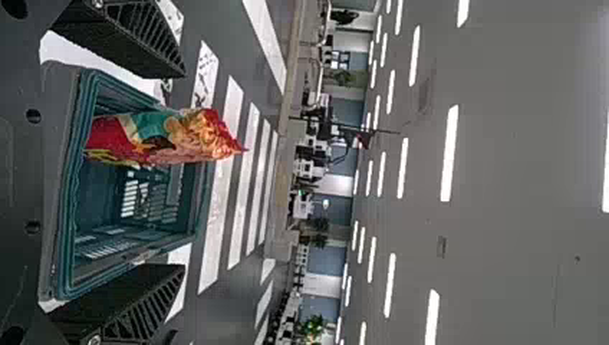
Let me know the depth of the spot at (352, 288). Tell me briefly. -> 1170 cm, roughly.
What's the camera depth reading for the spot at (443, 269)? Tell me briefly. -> 385 cm, roughly.
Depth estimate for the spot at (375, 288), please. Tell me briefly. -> I'd estimate 773 cm.
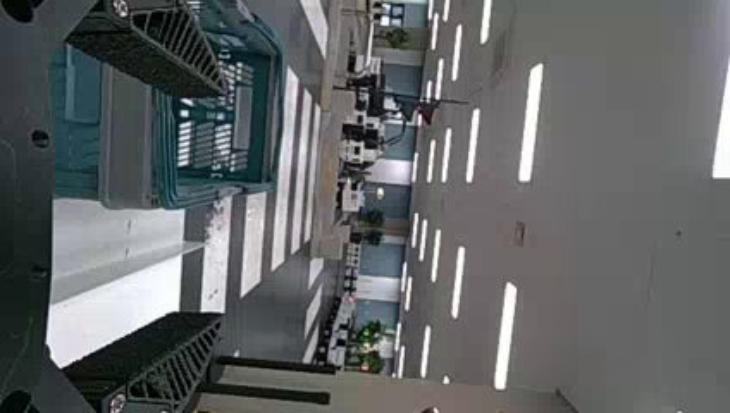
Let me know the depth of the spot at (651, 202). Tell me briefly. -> 221 cm, roughly.
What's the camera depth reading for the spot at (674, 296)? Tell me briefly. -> 198 cm, roughly.
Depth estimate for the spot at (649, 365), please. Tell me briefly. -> I'd estimate 209 cm.
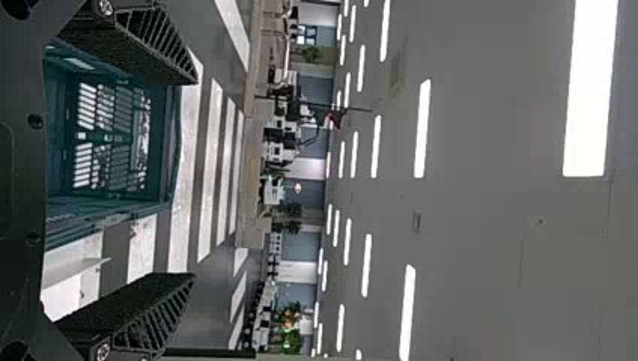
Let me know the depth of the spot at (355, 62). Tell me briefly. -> 987 cm, roughly.
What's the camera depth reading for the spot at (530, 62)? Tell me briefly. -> 232 cm, roughly.
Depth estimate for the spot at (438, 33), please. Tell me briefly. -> I'd estimate 404 cm.
